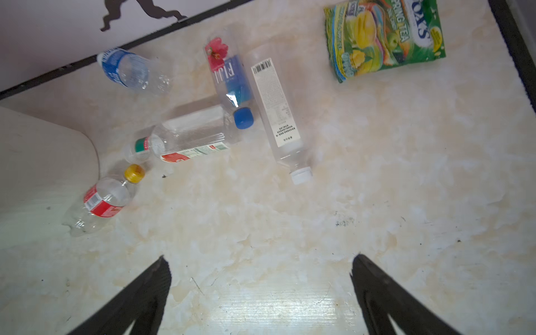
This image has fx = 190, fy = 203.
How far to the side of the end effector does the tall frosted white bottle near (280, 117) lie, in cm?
right 3.1 centimetres
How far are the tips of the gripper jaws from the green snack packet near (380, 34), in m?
0.344 metres
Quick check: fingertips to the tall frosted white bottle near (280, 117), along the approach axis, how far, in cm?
20.0 centimetres
